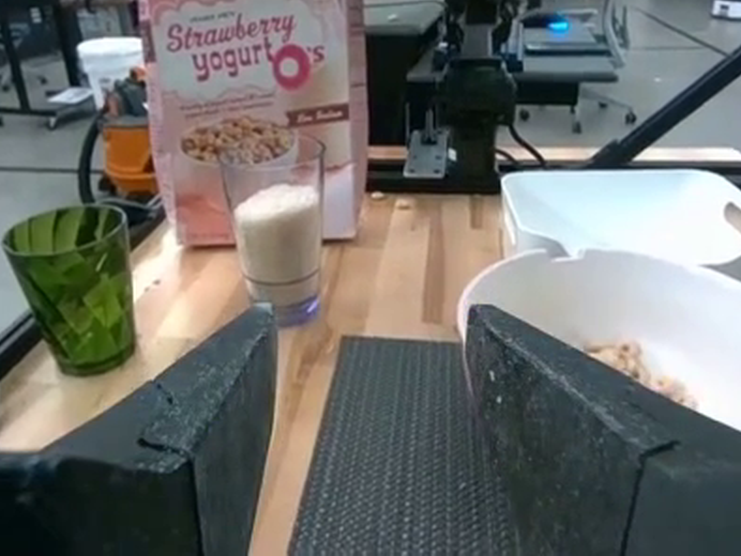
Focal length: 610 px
(1) Along the approach axis only, how far from the fingertips to the white dish at (723, 340) (cm)? Roughly is fine.
Solution: 22
(2) by how far is the white dish at (723, 340) above or below the gripper axis in the wrist cam image
Measure in cm. Roughly is fine. Count down as positive.
Solution: 14
(3) Before grasping the white dish at (723, 340), should you move the gripper right?
Solution: Yes
